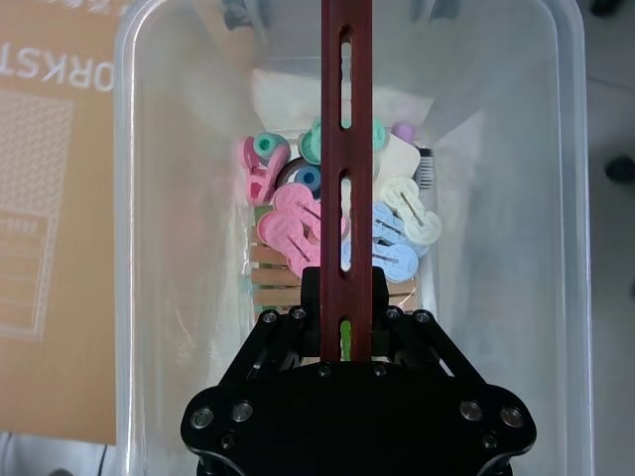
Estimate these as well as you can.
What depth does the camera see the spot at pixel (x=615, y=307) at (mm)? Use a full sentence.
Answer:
From the lens, the spot at pixel (x=615, y=307) is about 1153 millimetres away.
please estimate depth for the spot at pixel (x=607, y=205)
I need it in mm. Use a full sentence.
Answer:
The spot at pixel (x=607, y=205) appears at a camera distance of 1107 millimetres.
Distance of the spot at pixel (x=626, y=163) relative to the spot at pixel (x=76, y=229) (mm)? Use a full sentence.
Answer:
The distance of the spot at pixel (x=76, y=229) from the spot at pixel (x=626, y=163) is about 1341 millimetres.
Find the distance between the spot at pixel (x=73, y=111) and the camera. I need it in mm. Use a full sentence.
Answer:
Looking through the camera, the spot at pixel (x=73, y=111) is about 506 millimetres away.
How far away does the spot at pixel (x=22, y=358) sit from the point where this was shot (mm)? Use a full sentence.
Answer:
The camera depth at the spot at pixel (x=22, y=358) is 518 millimetres.
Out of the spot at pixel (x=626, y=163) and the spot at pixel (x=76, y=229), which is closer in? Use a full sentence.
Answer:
Of the two, the spot at pixel (x=626, y=163) and the spot at pixel (x=76, y=229), the one nearest the camera is the spot at pixel (x=76, y=229).
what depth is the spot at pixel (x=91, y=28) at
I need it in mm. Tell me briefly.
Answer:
The spot at pixel (x=91, y=28) sits 503 millimetres from the camera.
